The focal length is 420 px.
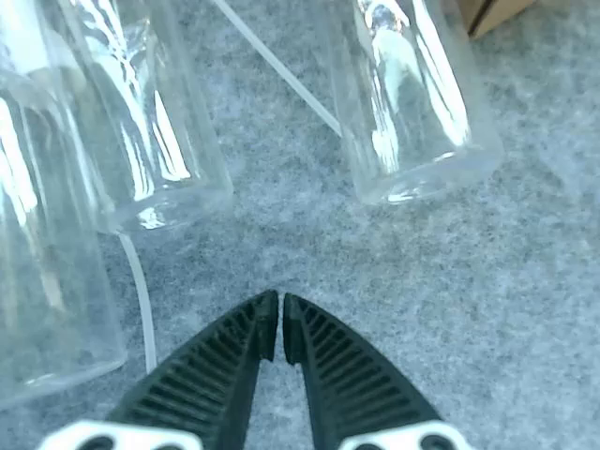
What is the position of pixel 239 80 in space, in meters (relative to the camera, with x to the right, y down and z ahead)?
(-0.025, -0.052, 0.151)

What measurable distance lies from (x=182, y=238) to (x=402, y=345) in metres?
0.081

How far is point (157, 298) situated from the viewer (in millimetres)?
141

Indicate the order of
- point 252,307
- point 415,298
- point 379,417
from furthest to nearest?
1. point 415,298
2. point 252,307
3. point 379,417

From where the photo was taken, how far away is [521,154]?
0.143 m

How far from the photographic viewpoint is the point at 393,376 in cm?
9.3

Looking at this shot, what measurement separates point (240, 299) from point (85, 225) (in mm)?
59

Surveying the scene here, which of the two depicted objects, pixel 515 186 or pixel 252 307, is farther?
pixel 515 186

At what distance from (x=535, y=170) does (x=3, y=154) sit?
0.179 metres

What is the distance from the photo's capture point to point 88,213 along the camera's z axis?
144mm

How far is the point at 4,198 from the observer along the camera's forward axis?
14.1 cm

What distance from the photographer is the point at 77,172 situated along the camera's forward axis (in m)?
0.145

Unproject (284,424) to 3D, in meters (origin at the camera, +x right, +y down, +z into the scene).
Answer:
(-0.008, 0.062, 0.133)

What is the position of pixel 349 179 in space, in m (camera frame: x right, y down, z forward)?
(0.013, -0.016, 0.144)

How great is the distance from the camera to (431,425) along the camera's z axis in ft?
0.255

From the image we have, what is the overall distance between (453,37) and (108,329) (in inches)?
6.00

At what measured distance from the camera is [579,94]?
0.476 ft

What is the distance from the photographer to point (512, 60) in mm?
148

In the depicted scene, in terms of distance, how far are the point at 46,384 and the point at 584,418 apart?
17.0 centimetres

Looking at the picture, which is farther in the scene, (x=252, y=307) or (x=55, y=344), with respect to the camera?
(x=55, y=344)

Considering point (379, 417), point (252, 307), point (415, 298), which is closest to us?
point (379, 417)

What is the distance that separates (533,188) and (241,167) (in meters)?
0.099
